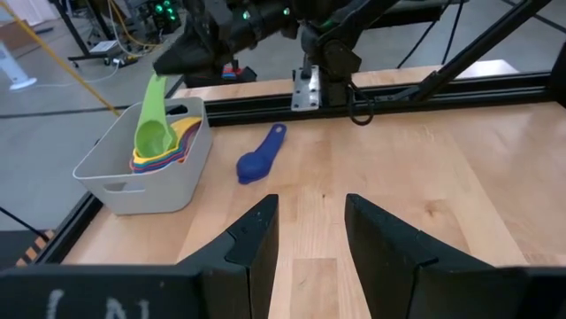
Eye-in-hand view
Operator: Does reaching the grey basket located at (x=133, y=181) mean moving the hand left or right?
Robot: left
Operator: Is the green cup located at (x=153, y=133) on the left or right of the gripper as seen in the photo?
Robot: left
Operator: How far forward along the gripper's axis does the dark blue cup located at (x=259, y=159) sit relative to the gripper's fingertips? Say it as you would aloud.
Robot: thirty-one centimetres
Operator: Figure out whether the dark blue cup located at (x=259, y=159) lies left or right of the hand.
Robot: left
